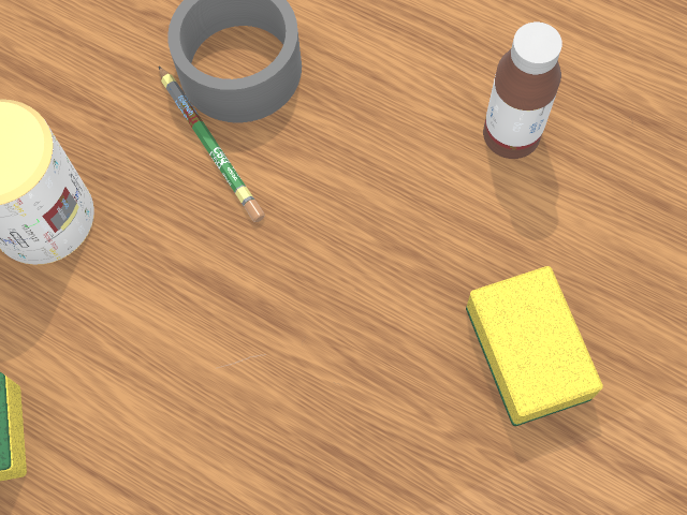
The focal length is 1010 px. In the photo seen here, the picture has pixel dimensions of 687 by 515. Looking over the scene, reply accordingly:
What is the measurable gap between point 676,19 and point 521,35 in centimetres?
20.6

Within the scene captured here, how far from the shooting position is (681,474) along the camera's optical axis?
25.61 inches

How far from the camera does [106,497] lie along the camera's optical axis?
65.3 centimetres

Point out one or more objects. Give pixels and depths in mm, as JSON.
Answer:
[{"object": "sponge", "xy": [532, 346], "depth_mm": 647}, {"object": "pencil", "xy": [212, 146], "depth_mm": 732}, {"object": "can", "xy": [14, 180], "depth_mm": 613}]

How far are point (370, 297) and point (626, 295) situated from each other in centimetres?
17.5

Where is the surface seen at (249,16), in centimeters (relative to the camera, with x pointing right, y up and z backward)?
(-7.1, 18.3, -76.6)

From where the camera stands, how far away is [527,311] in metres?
0.655

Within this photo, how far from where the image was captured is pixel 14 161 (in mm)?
618

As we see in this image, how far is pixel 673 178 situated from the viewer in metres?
0.725

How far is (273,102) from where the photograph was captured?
738mm

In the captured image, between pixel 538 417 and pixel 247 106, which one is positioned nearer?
pixel 538 417

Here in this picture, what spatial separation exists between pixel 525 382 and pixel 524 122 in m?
0.175

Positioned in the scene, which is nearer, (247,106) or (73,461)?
(73,461)

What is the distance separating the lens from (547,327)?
65.1 cm

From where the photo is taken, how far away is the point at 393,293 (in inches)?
27.50

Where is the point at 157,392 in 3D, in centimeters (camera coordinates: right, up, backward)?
(-12.5, -9.0, -67.7)

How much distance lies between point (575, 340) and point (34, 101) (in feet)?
1.418
